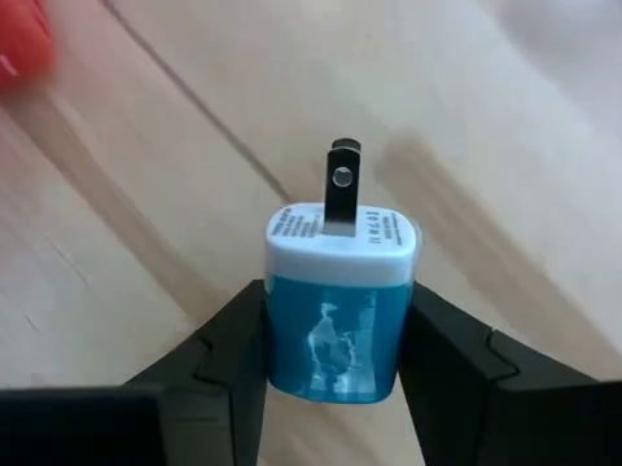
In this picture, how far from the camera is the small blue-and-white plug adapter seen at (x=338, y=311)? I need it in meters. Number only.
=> 0.081
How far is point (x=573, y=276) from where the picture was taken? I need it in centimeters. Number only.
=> 13.0
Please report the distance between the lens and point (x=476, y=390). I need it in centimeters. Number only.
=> 6.3
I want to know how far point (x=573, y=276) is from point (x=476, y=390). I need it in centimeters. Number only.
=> 8.8
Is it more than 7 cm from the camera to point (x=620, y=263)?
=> yes
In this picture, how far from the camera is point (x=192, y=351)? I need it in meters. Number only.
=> 0.068
